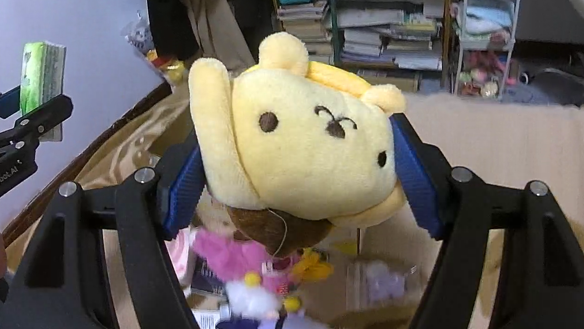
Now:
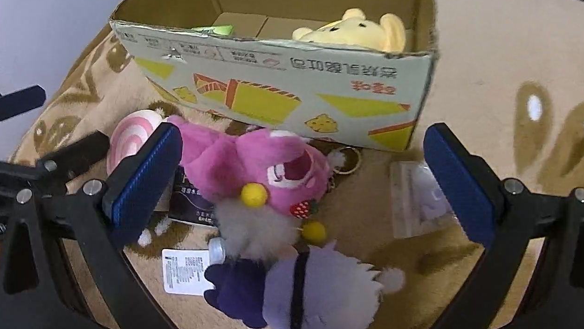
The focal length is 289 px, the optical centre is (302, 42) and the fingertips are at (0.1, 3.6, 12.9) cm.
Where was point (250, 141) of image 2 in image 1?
[251, 247]
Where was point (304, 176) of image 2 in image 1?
[286, 267]
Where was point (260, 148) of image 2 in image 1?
[258, 251]
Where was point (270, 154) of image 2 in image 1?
[263, 255]
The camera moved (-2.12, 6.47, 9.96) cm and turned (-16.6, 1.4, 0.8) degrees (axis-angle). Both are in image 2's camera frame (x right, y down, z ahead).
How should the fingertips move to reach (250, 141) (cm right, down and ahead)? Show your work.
Match in image 1: (251, 247)
Lens distortion: too large to triangulate
Depth ≈ 16.5 cm
Right of the camera ≈ -3.2 cm
Down from the camera ≈ 6.0 cm
From the fingertips = (right, down, depth) - fingertips = (-3.2, 6.0, 16.5) - (0.1, 3.6, 12.9) = (-3.3, 2.4, 3.6) cm
Between the fingers? no
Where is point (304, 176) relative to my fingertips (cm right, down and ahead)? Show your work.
Match in image 1: (286, 267)
Lens distortion: too large to triangulate
Depth ≈ 16.6 cm
Right of the camera ≈ 0.1 cm
Down from the camera ≈ 8.3 cm
From the fingertips = (right, down, depth) - fingertips = (0.1, 8.3, 16.6) - (0.1, 3.6, 12.9) = (0.0, 4.7, 3.7) cm
Between the fingers? no
